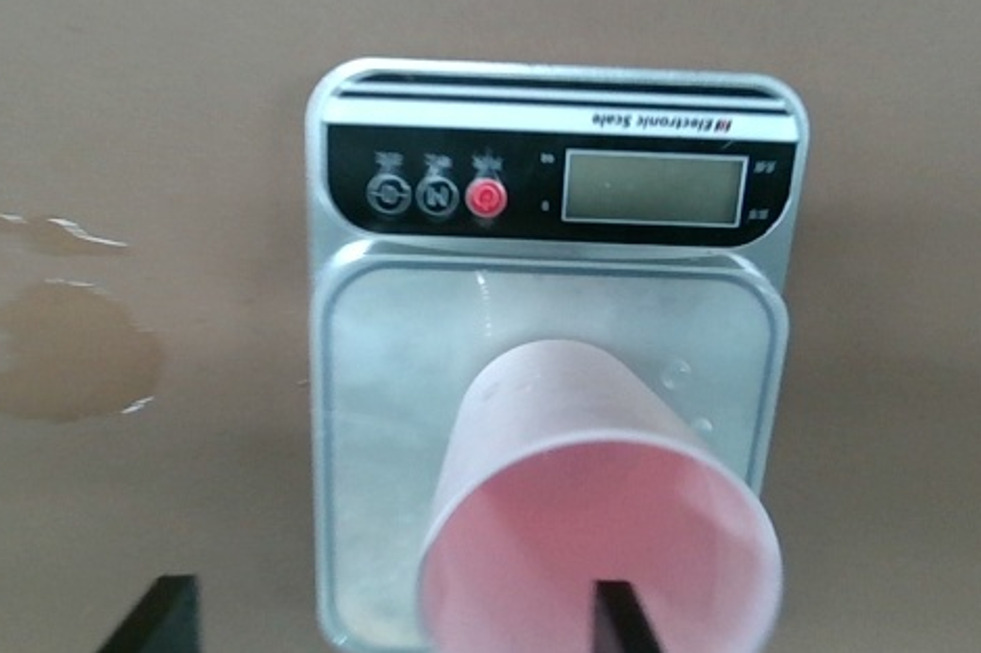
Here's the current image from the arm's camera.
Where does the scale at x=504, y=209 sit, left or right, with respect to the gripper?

right

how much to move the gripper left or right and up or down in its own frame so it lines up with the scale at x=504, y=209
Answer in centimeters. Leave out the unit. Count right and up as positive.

(2.7, 8.3)

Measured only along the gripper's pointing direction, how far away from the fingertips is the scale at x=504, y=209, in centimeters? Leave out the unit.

8.9

